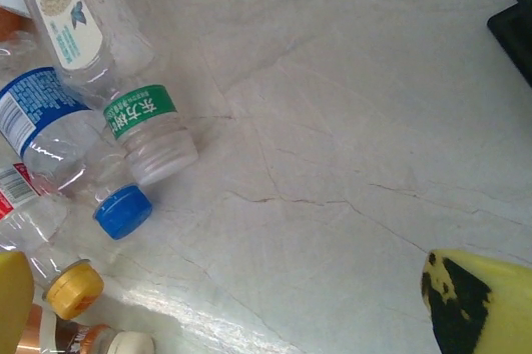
Question: Before grasping, the arm should get the yellow cap @ (76, 289) into the image centre. Should the camera yaw left or right? Answer in JSON.
Answer: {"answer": "left"}

Question: If this photo were printed across a two-page spread, which page would the white label @ (74, 31) be on, right or left? Answer in JSON.
Answer: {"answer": "left"}

Question: If the two vertical halves of the frame changed places, would the yellow cap @ (76, 289) be found to the right of the centre line? Answer in JSON.
Answer: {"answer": "yes"}

